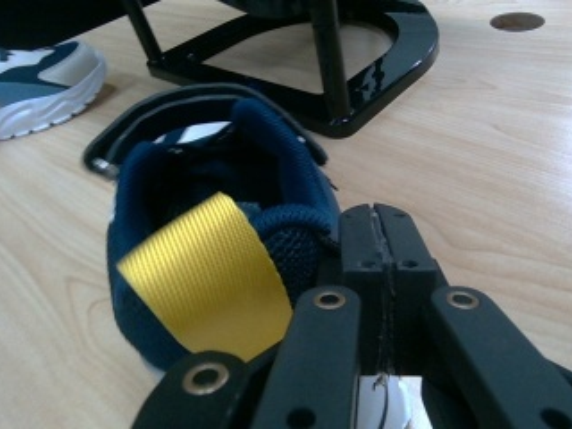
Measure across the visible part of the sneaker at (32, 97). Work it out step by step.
Physical size ≈ 7.2 cm
Edges: (32, 51), (33, 132)
Size in pixels = √((33 - 32)² + (132 - 51)²) = 81 px
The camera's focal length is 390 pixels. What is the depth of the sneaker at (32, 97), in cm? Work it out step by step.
Depth = focal length · physical size / size in pixels = 390 · 7.2 / 81 = 34.7 cm
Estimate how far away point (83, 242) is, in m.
0.239
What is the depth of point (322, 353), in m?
0.058
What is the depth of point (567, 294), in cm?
17.1
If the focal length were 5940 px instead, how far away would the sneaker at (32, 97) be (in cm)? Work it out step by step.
Depth = focal length · physical size / size in pixels = 5940 · 7.2 / 81 = 528.0 cm
